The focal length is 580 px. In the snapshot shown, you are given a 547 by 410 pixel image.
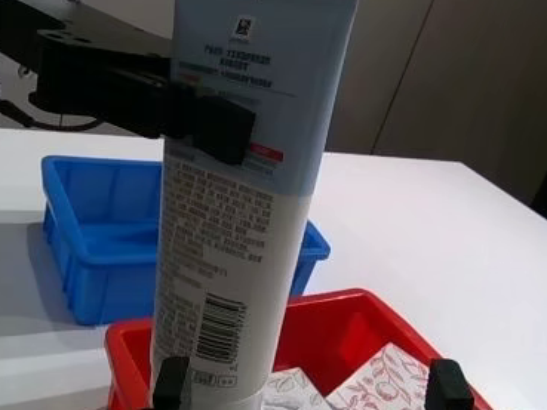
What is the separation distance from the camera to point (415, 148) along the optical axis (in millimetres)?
1920

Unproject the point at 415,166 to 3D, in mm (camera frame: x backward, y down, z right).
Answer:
(-1042, -68, 254)

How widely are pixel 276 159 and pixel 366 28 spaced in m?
1.57

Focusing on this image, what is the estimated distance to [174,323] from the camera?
0.732 feet

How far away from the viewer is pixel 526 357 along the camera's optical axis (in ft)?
2.09

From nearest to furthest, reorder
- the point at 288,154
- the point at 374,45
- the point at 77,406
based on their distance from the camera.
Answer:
the point at 288,154
the point at 77,406
the point at 374,45

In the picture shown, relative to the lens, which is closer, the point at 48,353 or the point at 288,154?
the point at 288,154

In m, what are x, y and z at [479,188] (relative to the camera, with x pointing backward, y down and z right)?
(-1.031, -0.029, 0.366)

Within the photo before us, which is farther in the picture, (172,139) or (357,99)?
(357,99)

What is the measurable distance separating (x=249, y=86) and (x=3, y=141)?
60.4 centimetres

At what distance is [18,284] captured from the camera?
1.643 feet

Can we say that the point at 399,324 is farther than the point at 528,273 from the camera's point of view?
No

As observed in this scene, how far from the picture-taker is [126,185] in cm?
61.1

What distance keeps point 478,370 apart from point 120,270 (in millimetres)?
373

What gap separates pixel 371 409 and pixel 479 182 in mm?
762

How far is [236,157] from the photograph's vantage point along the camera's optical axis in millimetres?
201

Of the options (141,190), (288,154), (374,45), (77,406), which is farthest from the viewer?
(374,45)

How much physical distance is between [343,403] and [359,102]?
4.817ft

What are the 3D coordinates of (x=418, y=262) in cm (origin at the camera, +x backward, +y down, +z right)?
(-75.3, 7.5, 18.9)

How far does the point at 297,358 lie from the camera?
49.8 centimetres

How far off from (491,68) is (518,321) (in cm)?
140.2

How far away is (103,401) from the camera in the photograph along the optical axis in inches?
16.48

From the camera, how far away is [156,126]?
0.676 feet
